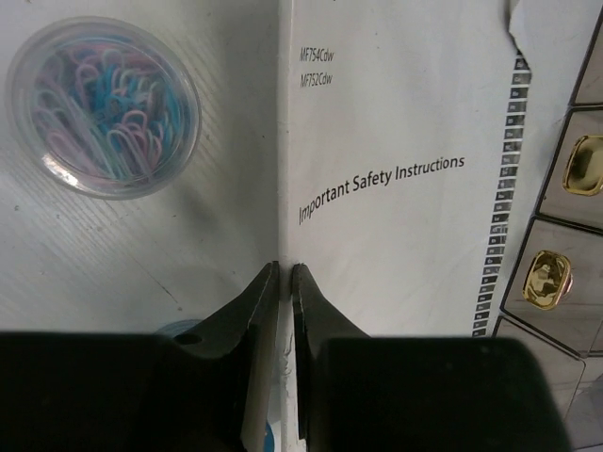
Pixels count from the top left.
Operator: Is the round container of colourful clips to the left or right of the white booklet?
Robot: Left
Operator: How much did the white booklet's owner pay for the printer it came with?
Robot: Can't tell from the photo
Operator: What's the depth of the spot at (x=326, y=38) in this frame? Answer in a sentence.
Robot: I'd say 18.6 cm.
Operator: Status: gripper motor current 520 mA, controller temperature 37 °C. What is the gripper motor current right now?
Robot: The gripper motor current is 520 mA.
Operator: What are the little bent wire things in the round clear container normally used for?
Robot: Holding sheets of paper together
Operator: What's the distance from my viewpoint to the safety leaflet at (x=396, y=141)? Tell me briefly.
Robot: Roughly 21.7 cm from the viewpoint.
